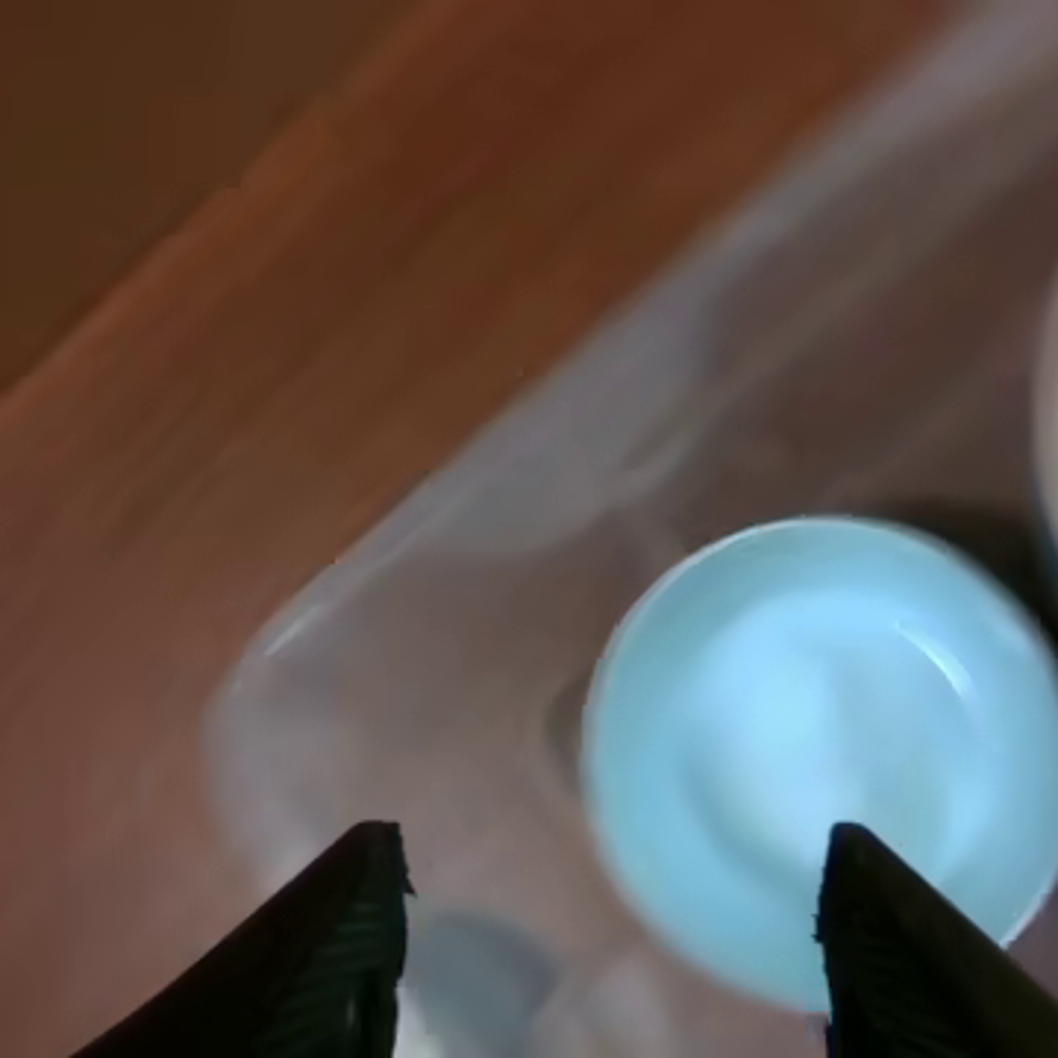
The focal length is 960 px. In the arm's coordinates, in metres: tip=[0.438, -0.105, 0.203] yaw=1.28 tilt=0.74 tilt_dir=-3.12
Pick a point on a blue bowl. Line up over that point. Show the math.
Blue bowl: at (830, 747)
Where the gripper would land: (793, 800)
Offset right in the image ≈ 0.010 m
Offset up in the image ≈ 0.015 m
Image right, in the arm's axes = (cos(yaw), sin(yaw)) = (cos(1.28), sin(1.28)) = (0.287, 0.958)
Image up, in the arm's axes = (-sin(yaw), cos(yaw)) = (-0.958, 0.287)
Move = offset right × image right + offset up × image up = 0.010 × (0.287, 0.958) + 0.015 × (-0.958, 0.287) = (-0.011, 0.014) m
Goal = tip + move = (0.438, -0.105) + (-0.011, 0.014) = (0.427, -0.091) m
Distance to move = √((-0.011)² + 0.014²) = 0.018 m
Lined up already (within 0.02 m)? 0.018 < 0.02, so yes
